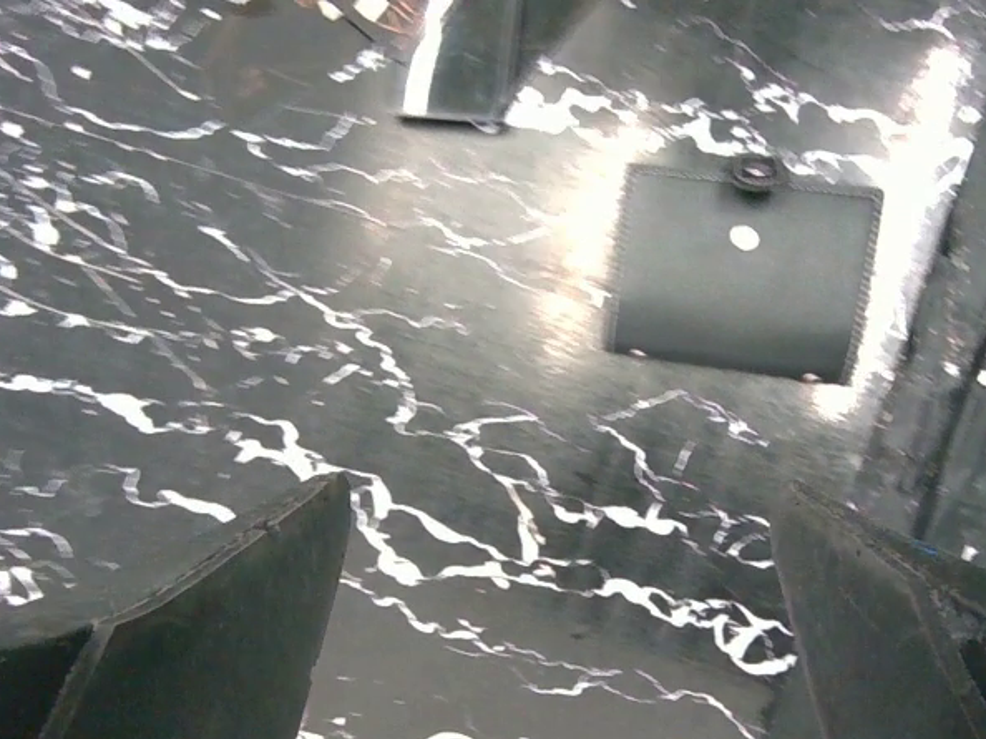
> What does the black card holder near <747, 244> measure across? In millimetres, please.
102
